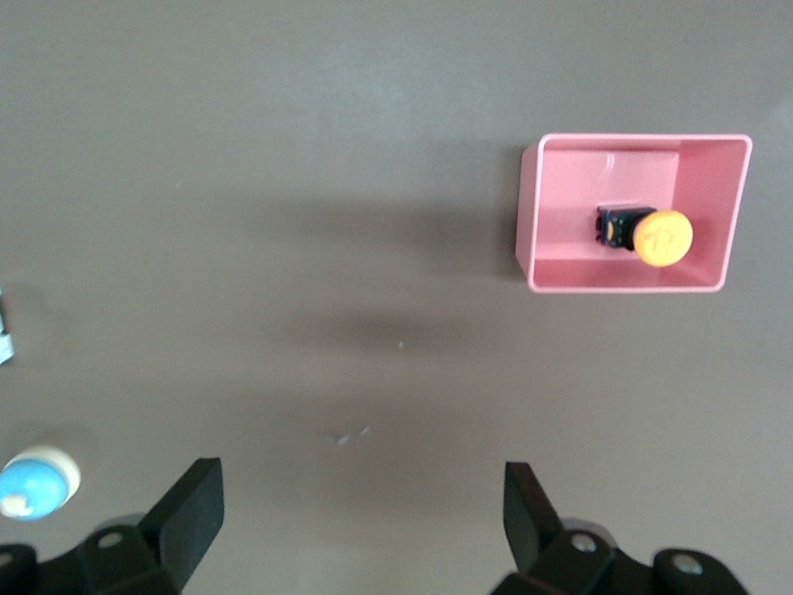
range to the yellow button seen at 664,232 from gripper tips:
26.9 cm.
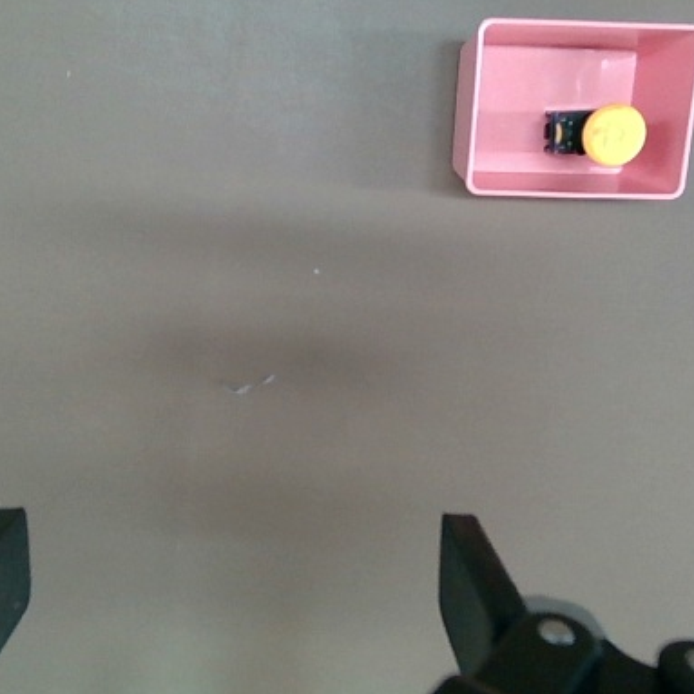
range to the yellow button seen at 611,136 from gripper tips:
37.2 cm.
